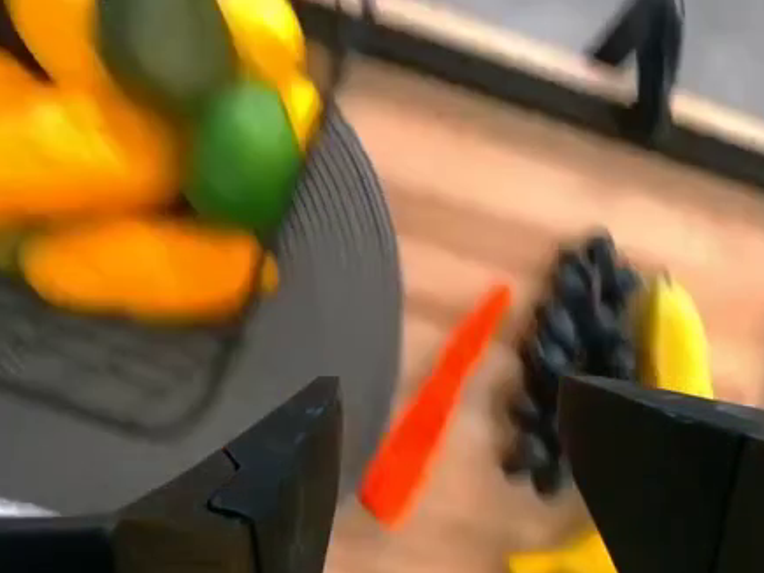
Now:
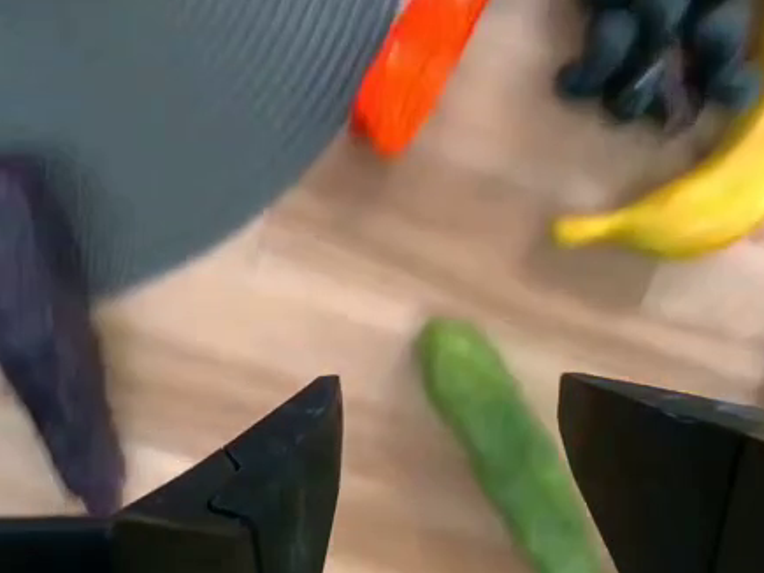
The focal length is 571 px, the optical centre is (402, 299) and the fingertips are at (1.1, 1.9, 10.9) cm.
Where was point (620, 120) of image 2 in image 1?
[547, 490]
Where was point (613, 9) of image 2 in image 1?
[532, 429]
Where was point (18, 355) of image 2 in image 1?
out of view
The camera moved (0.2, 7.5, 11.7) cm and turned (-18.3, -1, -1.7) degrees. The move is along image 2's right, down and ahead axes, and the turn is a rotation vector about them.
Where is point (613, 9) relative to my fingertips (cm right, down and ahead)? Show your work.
Match in image 1: (532, 429)
Lens distortion: small
Corrected for the turn = (532, 429) rotated by (18.3, 1, 1.7) degrees = (539, 248)
Parallax in y = 248 - 9 = 239 px
Pixels from centre = 248 - 299 = -51 px
Depth = (focal length × move down - pixels from centre × move ahead) / parallax = (571 × 7.5 - (-51) × 11.7) / 239 = (4282.5 - (-596.7)) / 239 = 4879.2 / 239 = 20.4 cm
Right of the camera ≈ 7.6 cm
Down from the camera ≈ -10.5 cm
Offset = (right, down, depth) - fingertips = (7.6, -10.5, 20.4) - (1.1, 1.9, 10.9) = (6.5, -12.4, 9.5) cm
Between the fingers? no
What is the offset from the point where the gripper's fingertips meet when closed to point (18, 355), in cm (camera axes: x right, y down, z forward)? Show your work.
Match in image 1: out of view, so can't triangulate
Estimated depth ≈ 21.3 cm
Right of the camera ≈ -14.5 cm
Down from the camera ≈ 2.1 cm
Offset = (right, down, depth) - fingertips = (-14.5, 2.1, 21.3) - (1.1, 1.9, 10.9) = (-15.6, 0.2, 10.4) cm
Between the fingers? no
